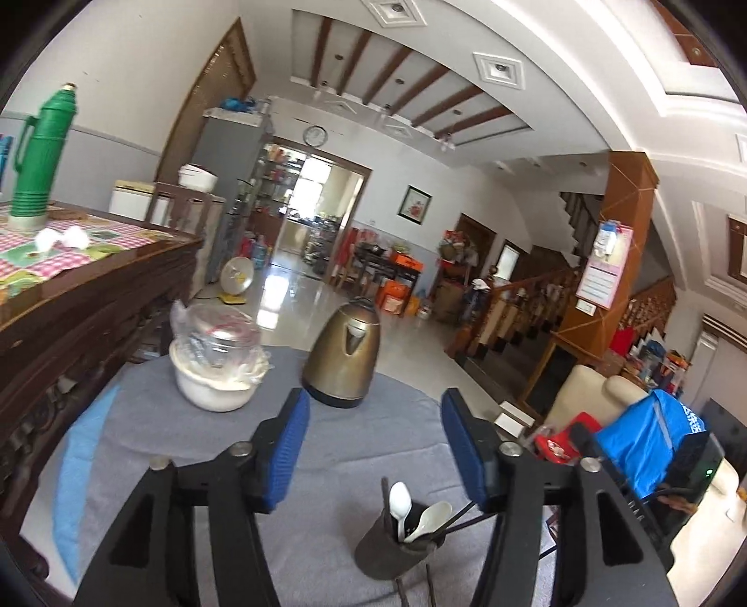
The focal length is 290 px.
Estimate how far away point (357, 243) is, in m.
4.284
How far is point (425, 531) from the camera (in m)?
0.257
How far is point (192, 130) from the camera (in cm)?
179.4
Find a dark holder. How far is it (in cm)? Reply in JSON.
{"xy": [379, 555], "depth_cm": 24.4}
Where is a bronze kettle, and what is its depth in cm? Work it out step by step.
Position in the image: (338, 370)
Edges: (326, 403), (365, 298)
Size in the image = sqrt((365 - 326)**2 + (403 - 298)**2) = 112 px
True size ~ 24.3 cm
Depth = focal length * true size / size in the image = 290 * 24.3 / 112 = 62.9 cm
